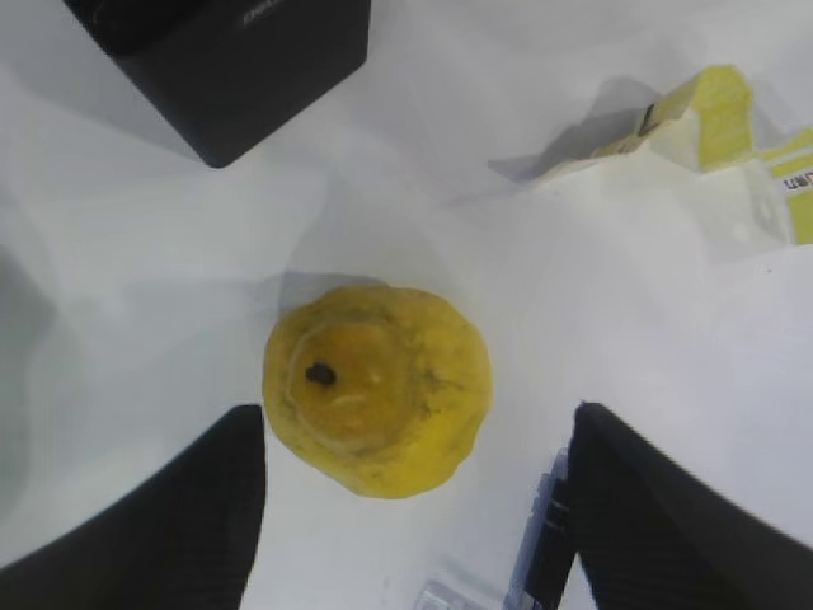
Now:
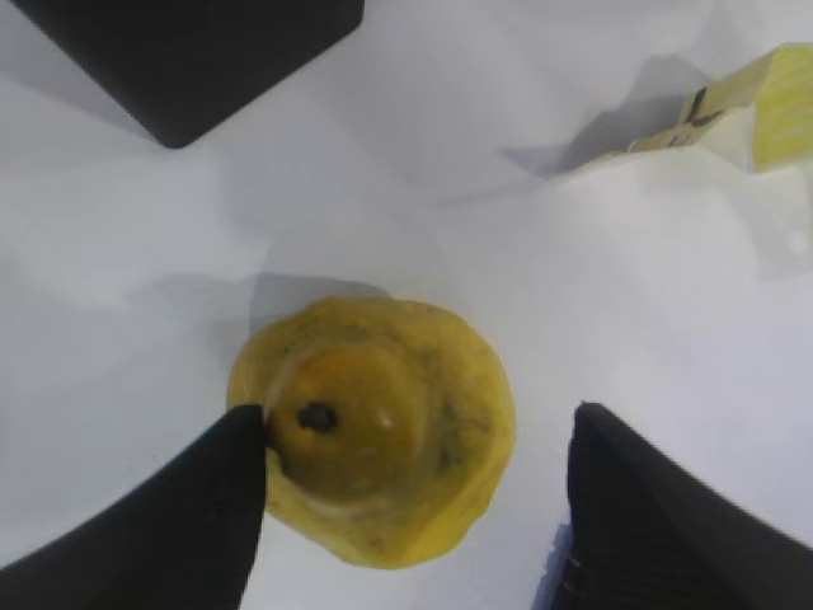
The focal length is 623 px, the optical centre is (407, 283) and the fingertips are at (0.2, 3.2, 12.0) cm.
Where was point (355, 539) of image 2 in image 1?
[360, 472]
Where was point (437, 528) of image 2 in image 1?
[426, 465]
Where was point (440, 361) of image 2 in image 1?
[424, 335]
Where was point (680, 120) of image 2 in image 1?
[635, 130]
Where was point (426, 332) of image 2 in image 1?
[415, 313]
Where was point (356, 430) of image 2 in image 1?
[351, 385]
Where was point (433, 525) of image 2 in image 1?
[423, 463]
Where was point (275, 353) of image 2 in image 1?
[296, 333]
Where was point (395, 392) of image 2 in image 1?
[382, 357]
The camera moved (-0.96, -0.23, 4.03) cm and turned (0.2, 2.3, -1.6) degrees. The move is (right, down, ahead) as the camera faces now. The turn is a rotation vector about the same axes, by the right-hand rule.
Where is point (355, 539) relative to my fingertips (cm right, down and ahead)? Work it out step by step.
Match in image 1: (360, 472)
Lens distortion: small
With the camera's turn undone = (360, 472) rotated by (-0.2, -2.3, 1.6) degrees = (329, 473)
Disparity in y = 473 - 539 = -66 px
Pixels from centre = 473 - 283 = 190 px
Depth = (focal length × move down - pixels from centre × move ahead) / disparity = (623 × (-0.23) - 190 × 4.03) / (-66) = (-143.29 - 765.7) / (-66) = -908.99 / (-66) = 13.8 cm
Right of the camera = (x - centre x) × depth / focal length = (355 - 407) × 13.8 / 623 = -1.2 cm
Down from the camera = (y - centre y) × depth / focal length = (539 - 283) × 13.8 / 623 = 5.7 cm
Offset = (right, down, depth) - fingertips = (-1.2, 5.7, 13.8) - (0.2, 3.2, 12.0) = (-1.4, 2.5, 1.8) cm
Between the fingers? no
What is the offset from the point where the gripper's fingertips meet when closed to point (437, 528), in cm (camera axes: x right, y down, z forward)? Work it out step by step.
Match in image 1: (426, 465)
Lens distortion: small
With the camera's turn undone = (426, 465) rotated by (-0.2, -2.3, 1.6) degrees = (396, 467)
Disparity in y = 467 - 528 = -61 px
Pixels from centre = 467 - 283 = 184 px
Depth = (focal length × move down - pixels from centre × move ahead) / disparity = (623 × (-0.23) - 184 × 4.03) / (-61) = (-143.29 - 741.52) / (-61) = -884.81 / (-61) = 14.5 cm
Right of the camera = (x - centre x) × depth / focal length = (437 - 407) × 14.5 / 623 = 0.7 cm
Down from the camera = (y - centre y) × depth / focal length = (528 - 283) × 14.5 / 623 = 5.7 cm
Offset = (right, down, depth) - fingertips = (0.7, 5.7, 14.5) - (0.2, 3.2, 12.0) = (0.5, 2.5, 2.5) cm
Between the fingers? no
